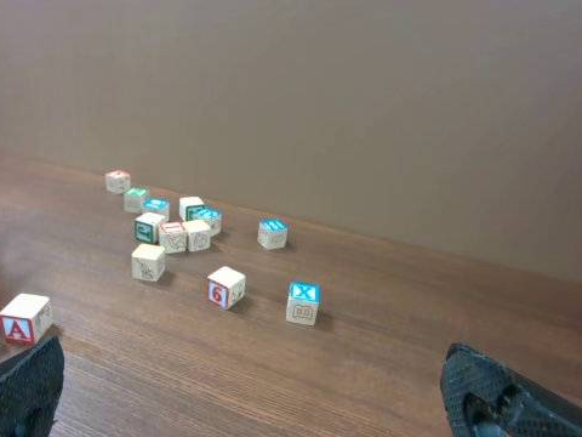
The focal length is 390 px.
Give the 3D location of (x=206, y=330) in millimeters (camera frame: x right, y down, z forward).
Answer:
(-82, 109, 377)

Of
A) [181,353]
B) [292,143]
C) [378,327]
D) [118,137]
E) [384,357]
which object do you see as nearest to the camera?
[181,353]

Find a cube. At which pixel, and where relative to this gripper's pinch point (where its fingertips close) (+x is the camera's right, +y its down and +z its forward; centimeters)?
(24, 318), offset (-21.6, 5.0, 21.7)

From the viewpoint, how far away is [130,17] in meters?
0.599

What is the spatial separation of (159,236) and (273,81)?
0.926ft

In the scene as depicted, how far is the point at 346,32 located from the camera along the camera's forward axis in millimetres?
540

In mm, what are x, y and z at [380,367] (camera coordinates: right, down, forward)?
(81, 137, 371)

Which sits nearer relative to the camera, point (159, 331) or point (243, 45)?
point (159, 331)

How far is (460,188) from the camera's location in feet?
1.904

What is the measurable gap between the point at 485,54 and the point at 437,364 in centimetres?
38.2

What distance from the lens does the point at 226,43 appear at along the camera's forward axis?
0.581 meters

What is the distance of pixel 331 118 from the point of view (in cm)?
58.5

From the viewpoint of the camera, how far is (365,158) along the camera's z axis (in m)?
0.595

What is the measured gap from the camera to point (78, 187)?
64.8 centimetres

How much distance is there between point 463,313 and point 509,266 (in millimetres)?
178

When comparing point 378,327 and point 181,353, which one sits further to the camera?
point 378,327

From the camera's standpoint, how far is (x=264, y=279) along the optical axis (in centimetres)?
47.4
